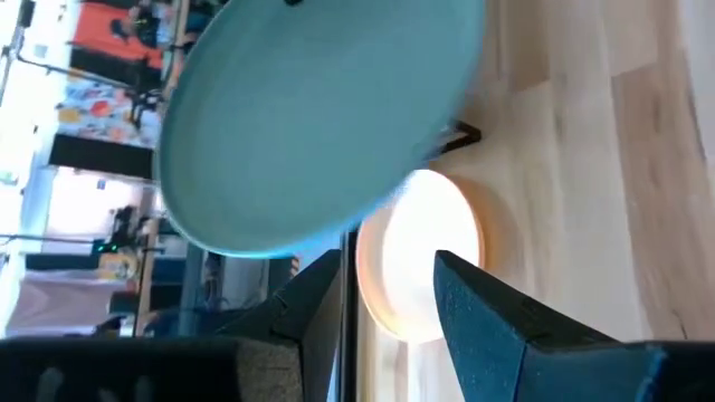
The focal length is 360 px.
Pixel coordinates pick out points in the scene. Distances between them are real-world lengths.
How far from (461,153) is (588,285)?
0.175 m

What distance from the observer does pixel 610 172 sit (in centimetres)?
26.7

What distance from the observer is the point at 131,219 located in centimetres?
321.2

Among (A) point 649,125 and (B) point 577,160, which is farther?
(B) point 577,160

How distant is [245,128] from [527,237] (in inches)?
9.72

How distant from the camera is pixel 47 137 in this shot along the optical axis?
3388 mm

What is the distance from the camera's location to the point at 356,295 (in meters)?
0.497

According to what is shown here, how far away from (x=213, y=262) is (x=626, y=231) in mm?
3386

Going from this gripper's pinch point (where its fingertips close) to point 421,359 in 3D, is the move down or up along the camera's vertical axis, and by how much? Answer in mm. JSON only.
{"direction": "down", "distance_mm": 149}

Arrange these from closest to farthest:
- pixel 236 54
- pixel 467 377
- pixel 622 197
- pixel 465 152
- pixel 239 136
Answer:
pixel 467 377 → pixel 239 136 → pixel 236 54 → pixel 622 197 → pixel 465 152

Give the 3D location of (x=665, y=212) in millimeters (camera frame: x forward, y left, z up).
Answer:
(238, -203, -6)

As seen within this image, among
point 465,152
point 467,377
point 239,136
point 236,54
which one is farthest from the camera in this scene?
point 465,152

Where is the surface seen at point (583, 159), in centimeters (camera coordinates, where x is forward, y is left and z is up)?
(28.4, -17.7, 3.6)

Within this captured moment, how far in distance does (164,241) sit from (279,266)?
1047mm

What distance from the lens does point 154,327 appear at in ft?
9.205

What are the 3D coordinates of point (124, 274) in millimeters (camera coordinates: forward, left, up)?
(2966, 1946, -580)

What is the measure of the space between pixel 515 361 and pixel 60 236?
14.158 ft

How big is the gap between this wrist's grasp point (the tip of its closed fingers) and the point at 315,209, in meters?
0.063

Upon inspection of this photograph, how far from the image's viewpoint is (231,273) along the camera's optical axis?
129.37 inches

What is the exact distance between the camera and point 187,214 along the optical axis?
19.7 cm

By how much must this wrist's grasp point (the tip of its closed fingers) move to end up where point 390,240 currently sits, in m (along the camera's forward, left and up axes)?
(0.347, -0.028, -0.027)

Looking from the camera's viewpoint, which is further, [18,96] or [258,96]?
[18,96]

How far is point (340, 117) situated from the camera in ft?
0.591

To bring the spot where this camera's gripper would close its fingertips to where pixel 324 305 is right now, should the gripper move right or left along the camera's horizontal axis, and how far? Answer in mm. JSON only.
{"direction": "left", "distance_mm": 17}

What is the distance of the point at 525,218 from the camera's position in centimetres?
31.6

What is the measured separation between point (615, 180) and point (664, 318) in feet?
0.321

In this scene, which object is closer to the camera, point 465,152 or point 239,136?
point 239,136
